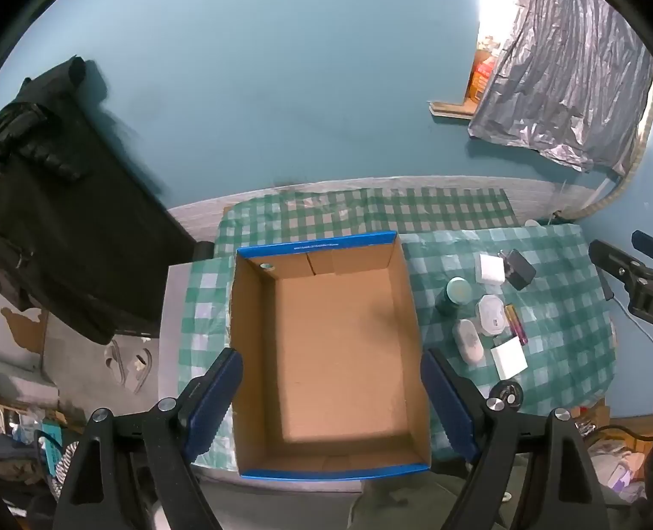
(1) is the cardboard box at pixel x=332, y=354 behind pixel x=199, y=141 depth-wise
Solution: No.
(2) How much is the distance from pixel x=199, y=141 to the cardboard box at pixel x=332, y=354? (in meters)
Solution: 0.736
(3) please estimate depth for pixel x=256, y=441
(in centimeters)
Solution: 29.8
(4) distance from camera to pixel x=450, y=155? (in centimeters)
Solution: 77.9
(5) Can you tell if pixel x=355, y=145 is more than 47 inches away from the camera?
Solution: No.
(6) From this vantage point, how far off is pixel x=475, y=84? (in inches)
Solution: 21.4
